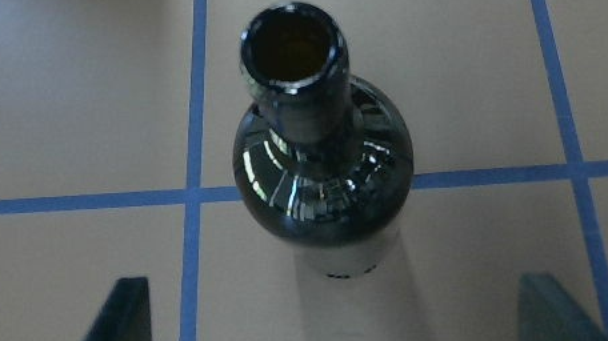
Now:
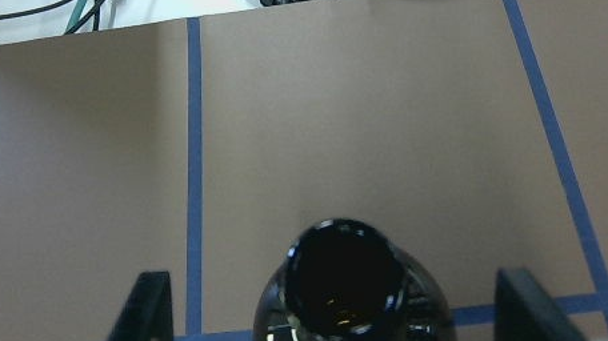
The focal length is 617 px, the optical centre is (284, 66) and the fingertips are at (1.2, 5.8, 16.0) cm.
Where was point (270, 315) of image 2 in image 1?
[246, 138]
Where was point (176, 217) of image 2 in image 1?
[180, 87]
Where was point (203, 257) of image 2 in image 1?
[204, 123]
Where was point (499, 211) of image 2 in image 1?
[481, 89]
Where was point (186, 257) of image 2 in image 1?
[187, 122]
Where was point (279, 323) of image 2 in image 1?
[254, 141]
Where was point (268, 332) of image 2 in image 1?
[244, 151]
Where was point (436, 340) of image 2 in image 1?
[394, 164]
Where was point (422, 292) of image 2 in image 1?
[388, 122]
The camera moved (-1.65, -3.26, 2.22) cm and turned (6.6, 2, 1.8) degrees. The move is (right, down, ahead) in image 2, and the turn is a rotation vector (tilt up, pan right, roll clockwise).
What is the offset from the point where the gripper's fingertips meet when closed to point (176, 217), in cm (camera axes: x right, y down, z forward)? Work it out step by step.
Match in image 1: (180, 87)
Lens distortion: small
Without the rotation = (180, 87) rotated by (-6.6, -2, -1.8) degrees = (158, 163)
Parallax in y = 163 - 217 = -54 px
Pixels from centre = 163 - 66 = 97 px
Depth = (focal length × move down - pixels from centre × move ahead) / parallax = (617 × (-3.26) - 97 × 2.22) / (-54) = (-2011.42 - 215.34) / (-54) = -2226.76 / (-54) = 41.2 cm
Right of the camera = (x - centre x) × depth / focal length = (176 - 284) × 41.2 / 617 = -7.2 cm
Down from the camera = (y - centre y) × depth / focal length = (217 - 66) × 41.2 / 617 = 10.1 cm
From the fingertips = (right, down, depth) - fingertips = (-7.2, 10.1, 41.2) - (1.2, 5.8, 16.0) = (-8.4, 4.3, 25.2) cm
Between the fingers? no
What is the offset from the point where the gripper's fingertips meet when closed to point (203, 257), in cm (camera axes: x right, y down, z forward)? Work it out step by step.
Match in image 1: (204, 123)
Lens distortion: small
Without the rotation = (204, 123) rotated by (-6.6, -2, -1.8) degrees = (183, 199)
Parallax in y = 199 - 257 = -58 px
Pixels from centre = 199 - 66 = 133 px
Depth = (focal length × move down - pixels from centre × move ahead) / parallax = (617 × (-3.26) - 133 × 2.22) / (-58) = (-2011.42 - 295.26) / (-58) = -2306.68 / (-58) = 39.8 cm
Right of the camera = (x - centre x) × depth / focal length = (203 - 284) × 39.8 / 617 = -5.2 cm
Down from the camera = (y - centre y) × depth / focal length = (257 - 66) × 39.8 / 617 = 12.3 cm
From the fingertips = (right, down, depth) - fingertips = (-5.2, 12.3, 39.8) - (1.2, 5.8, 16.0) = (-6.4, 6.5, 23.8) cm
Between the fingers? no
